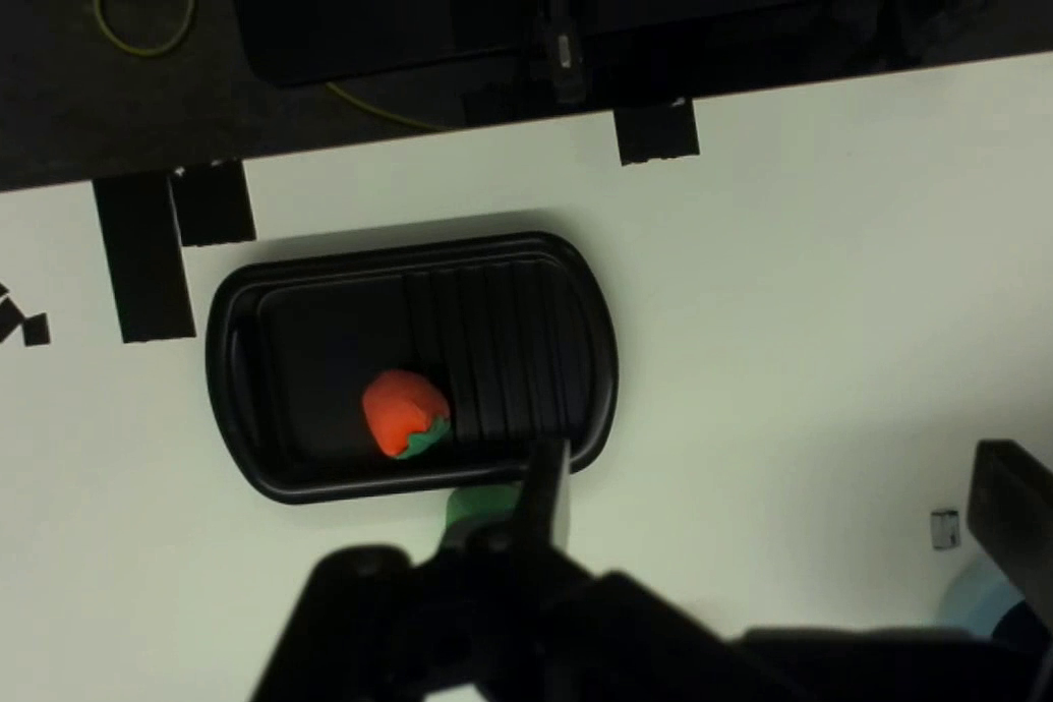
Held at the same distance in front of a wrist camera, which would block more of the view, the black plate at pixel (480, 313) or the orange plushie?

The black plate

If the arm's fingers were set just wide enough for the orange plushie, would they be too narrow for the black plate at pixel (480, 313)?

Yes

